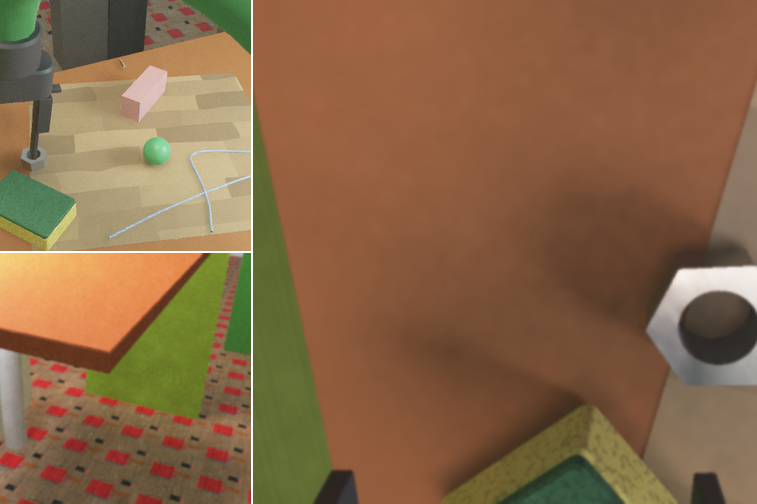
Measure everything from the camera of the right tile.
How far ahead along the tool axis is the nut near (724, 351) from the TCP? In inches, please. 1.4 in from the fingertips.
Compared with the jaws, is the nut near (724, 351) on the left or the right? The answer is right.
